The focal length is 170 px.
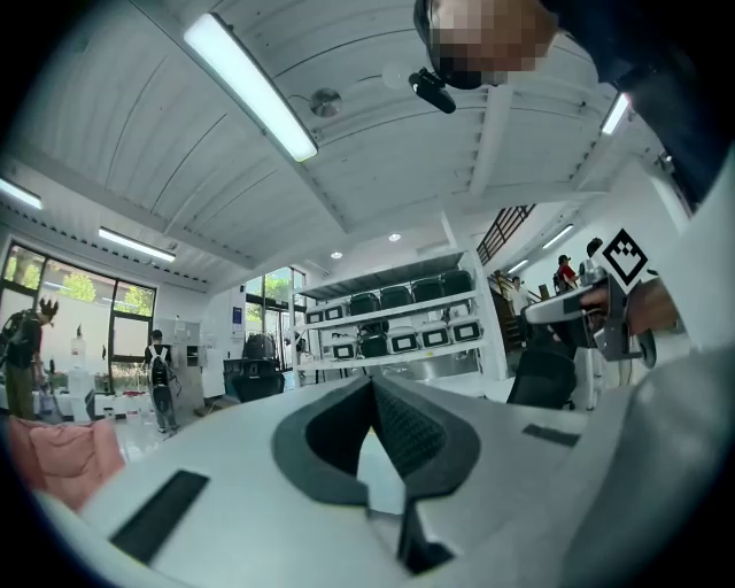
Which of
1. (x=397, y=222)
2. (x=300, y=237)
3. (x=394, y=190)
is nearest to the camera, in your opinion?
(x=394, y=190)

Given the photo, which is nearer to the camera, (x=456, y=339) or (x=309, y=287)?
(x=456, y=339)

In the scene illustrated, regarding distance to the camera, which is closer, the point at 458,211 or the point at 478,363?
the point at 478,363

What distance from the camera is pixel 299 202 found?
1880 millimetres

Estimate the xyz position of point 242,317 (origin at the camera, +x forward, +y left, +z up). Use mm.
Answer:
(4139, 3473, -722)

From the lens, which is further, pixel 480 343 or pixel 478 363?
pixel 478 363

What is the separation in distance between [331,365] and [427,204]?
90.80 inches

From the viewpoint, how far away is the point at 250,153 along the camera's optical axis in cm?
111.4

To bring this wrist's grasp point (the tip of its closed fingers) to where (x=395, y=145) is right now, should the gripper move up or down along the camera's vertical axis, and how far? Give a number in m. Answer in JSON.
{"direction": "up", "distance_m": 1.465}

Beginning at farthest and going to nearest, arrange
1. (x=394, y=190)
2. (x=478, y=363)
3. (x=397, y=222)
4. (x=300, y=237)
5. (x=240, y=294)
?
(x=240, y=294), (x=300, y=237), (x=397, y=222), (x=394, y=190), (x=478, y=363)

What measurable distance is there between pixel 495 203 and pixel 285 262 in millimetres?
3330

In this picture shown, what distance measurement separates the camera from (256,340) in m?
4.32

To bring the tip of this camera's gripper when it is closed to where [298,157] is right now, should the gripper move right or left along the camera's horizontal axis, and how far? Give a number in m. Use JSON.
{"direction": "left", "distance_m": 0.530}

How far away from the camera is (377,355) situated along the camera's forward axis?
1641mm

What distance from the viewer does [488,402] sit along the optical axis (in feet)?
0.22

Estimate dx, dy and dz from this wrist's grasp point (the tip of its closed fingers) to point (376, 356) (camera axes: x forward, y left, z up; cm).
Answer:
(152.9, -6.6, -59.0)

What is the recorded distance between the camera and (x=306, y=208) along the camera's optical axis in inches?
78.32

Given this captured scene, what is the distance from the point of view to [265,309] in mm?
4962

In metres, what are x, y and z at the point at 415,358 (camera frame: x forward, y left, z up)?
(1.367, -0.390, -0.566)

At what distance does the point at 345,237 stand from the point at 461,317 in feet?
6.07

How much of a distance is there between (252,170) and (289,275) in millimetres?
5327

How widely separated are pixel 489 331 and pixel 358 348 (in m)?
1.27

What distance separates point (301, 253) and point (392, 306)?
5.870 feet

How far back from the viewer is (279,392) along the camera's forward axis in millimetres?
1429

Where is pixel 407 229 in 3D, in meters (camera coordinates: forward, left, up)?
(2.293, -0.535, 0.869)

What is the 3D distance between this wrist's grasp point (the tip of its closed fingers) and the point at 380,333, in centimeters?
164.4

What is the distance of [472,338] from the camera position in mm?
1400
